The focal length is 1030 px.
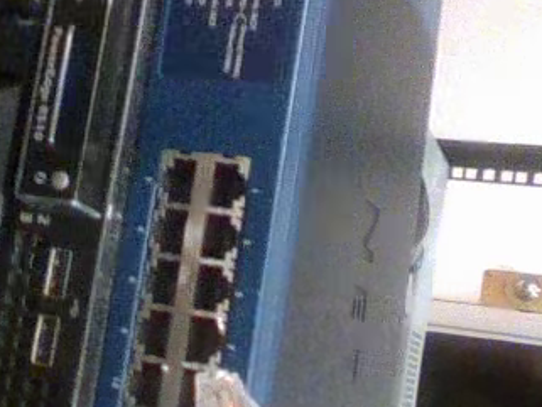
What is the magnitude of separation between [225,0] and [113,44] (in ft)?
0.109

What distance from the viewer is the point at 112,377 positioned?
275 mm

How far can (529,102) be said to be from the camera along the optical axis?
1.962m

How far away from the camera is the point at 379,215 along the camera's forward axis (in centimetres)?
40.4

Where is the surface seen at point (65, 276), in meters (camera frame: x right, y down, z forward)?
(-0.056, 0.020, 0.277)

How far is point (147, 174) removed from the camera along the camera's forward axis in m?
0.283

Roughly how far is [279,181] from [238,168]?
0.038 feet

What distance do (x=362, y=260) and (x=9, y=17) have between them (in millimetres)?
159

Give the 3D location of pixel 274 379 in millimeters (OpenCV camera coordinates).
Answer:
(1, 50, 288)

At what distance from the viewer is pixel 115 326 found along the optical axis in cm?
27.7

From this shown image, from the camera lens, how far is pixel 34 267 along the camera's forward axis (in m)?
0.279

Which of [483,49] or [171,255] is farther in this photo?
[483,49]

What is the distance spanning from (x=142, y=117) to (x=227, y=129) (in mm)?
25

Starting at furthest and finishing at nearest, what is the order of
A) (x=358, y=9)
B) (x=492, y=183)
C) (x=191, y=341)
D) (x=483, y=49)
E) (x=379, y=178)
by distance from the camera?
(x=483, y=49) → (x=492, y=183) → (x=379, y=178) → (x=358, y=9) → (x=191, y=341)

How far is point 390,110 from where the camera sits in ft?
1.318

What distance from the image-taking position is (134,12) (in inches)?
11.22

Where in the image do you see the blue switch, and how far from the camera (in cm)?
[264,16], 28.2 cm

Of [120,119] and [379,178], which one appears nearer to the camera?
[120,119]
